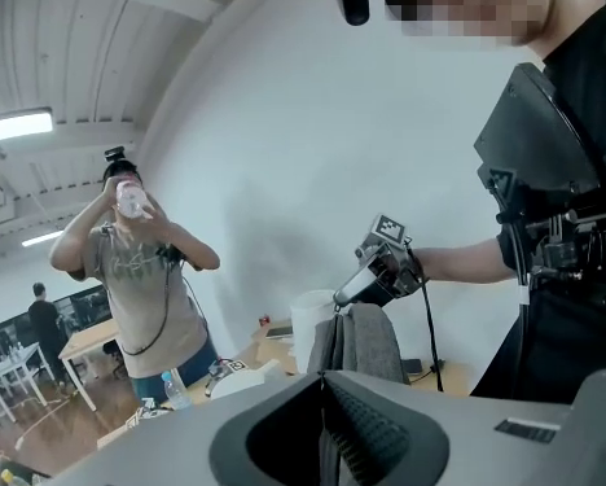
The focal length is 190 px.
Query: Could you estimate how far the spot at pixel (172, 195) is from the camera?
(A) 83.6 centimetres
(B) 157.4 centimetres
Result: B
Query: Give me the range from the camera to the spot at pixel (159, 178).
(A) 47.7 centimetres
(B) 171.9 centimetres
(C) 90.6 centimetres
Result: B
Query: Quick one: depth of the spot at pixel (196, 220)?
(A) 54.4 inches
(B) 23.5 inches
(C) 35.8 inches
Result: A
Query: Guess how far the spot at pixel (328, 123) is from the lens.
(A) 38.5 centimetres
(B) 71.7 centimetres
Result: B
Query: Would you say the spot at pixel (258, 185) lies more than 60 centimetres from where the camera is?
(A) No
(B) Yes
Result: B
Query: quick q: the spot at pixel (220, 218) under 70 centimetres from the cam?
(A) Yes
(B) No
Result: B
